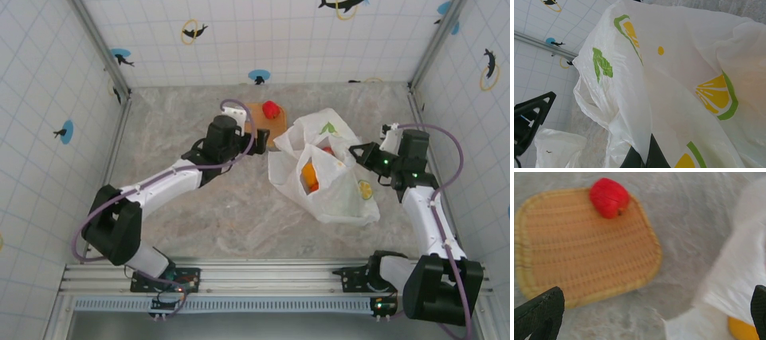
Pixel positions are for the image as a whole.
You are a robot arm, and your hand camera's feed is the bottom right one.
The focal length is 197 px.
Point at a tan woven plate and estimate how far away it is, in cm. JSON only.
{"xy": [570, 248], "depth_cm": 28.9}
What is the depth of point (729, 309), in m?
0.155
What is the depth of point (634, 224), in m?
0.337
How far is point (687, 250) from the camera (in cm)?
35.6
